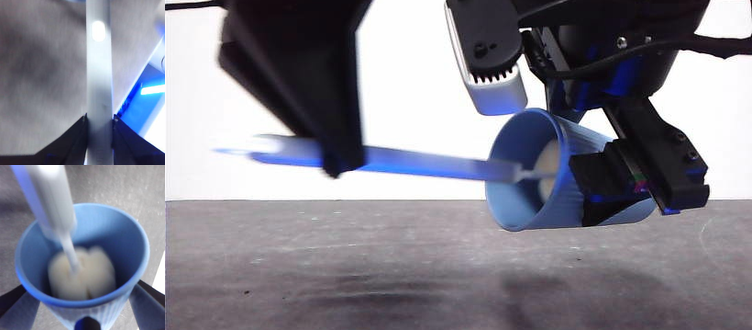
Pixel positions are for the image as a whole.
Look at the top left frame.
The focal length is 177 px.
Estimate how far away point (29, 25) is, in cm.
22.6
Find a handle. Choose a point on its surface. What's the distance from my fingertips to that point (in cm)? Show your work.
Where the fingertips would meet: pixel (101, 127), depth ~ 12.3 cm
Handle: pixel (99, 81), depth ~ 11.4 cm
Ahead = object depth - fingertip depth = 11.4 - 12.3 = -0.9 cm
Right of the fingertips ~ -0.2 cm
Down from the fingertips ~ -3.2 cm
Straight-line distance = sqrt(ahead**2 + right**2 + down**2) = sqrt((-0.9)**2 + (-0.2)**2 + (-3.2)**2) = 3.3 cm
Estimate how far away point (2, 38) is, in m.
0.221
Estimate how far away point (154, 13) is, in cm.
24.7
